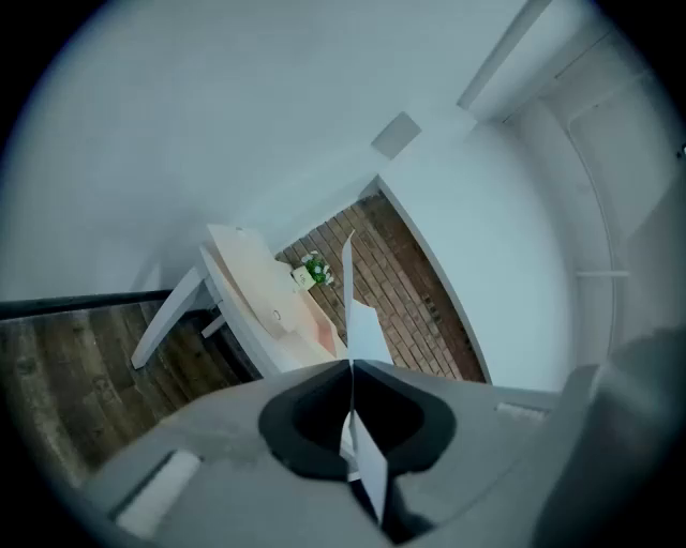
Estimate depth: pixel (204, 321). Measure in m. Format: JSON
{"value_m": 0.910}
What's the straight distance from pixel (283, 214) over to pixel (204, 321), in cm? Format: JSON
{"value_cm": 96.8}
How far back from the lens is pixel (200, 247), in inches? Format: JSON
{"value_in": 11.5}
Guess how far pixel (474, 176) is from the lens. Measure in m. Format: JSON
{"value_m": 0.742}
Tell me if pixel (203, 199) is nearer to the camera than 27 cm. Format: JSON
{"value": false}
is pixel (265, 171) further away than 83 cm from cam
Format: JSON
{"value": false}
